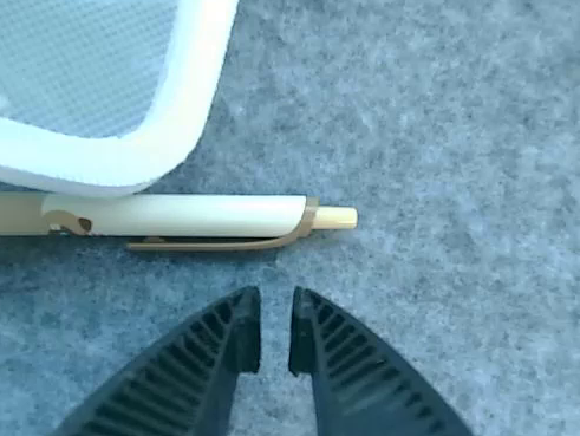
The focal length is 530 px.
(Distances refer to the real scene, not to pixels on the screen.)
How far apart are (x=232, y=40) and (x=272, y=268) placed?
0.064 meters

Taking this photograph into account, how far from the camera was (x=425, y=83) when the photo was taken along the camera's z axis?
148 millimetres

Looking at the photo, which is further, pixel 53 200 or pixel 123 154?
pixel 53 200

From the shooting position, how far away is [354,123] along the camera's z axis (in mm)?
146

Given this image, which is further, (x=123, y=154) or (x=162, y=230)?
(x=162, y=230)

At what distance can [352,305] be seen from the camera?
14.0cm

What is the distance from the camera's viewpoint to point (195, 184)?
14.2 cm

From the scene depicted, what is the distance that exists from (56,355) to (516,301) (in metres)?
0.119

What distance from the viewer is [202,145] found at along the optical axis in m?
0.143

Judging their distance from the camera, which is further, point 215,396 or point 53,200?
point 53,200

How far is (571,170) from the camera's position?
0.147 metres

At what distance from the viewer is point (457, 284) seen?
0.466ft

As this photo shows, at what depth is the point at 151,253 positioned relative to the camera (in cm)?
13.9

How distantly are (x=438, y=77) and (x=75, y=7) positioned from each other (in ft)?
0.336

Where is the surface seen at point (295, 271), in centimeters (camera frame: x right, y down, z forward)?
(0.2, 1.4, 14.0)

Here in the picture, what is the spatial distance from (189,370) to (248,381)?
4.1cm

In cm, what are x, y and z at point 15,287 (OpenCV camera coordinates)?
(-6.9, 1.8, 13.7)
